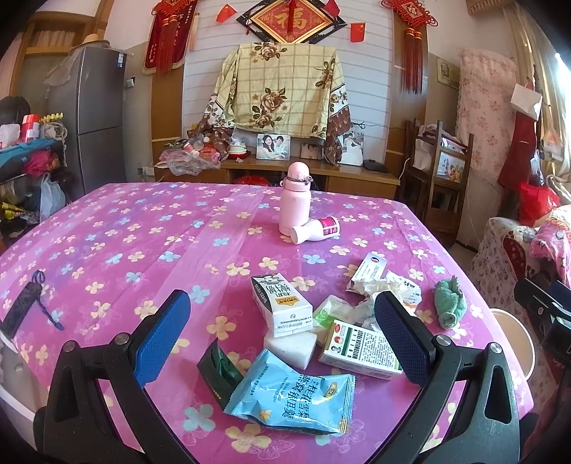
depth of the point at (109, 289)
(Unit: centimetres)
About 30.2 cm.
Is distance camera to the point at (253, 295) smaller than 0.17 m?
no
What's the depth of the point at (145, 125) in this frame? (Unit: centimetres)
I'd say 160.2 cm.
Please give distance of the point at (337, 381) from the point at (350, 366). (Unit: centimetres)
Just about 2.9 cm.
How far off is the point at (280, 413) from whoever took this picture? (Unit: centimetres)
About 15.1 cm from the camera.
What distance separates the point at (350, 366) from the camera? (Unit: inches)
Depth: 8.4 in.
